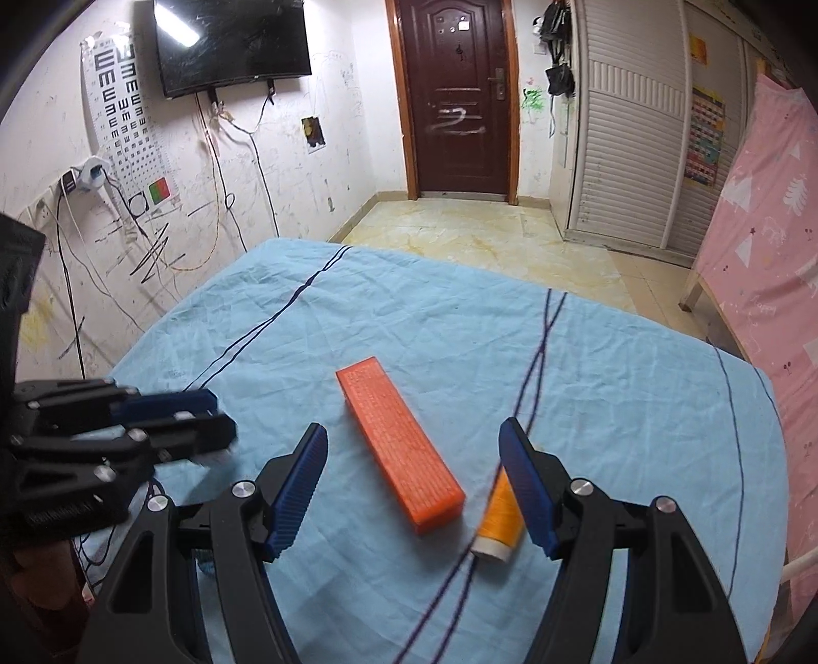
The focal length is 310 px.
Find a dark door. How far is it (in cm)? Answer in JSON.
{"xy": [457, 97], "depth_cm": 176.8}
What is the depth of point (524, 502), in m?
0.09
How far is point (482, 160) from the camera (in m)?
2.10
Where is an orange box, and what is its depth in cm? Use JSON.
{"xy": [402, 451], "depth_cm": 13.0}
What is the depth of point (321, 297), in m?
0.25
